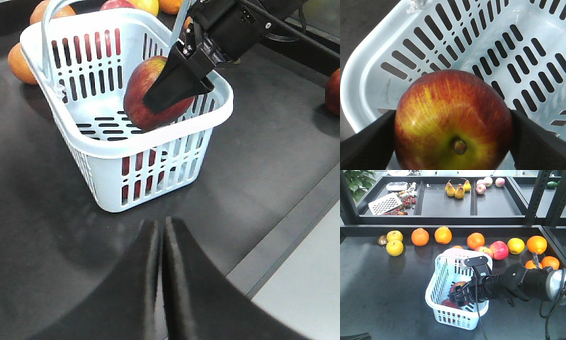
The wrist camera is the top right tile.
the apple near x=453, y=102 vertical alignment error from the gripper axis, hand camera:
up 30 millimeters
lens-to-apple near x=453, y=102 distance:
89 millimeters
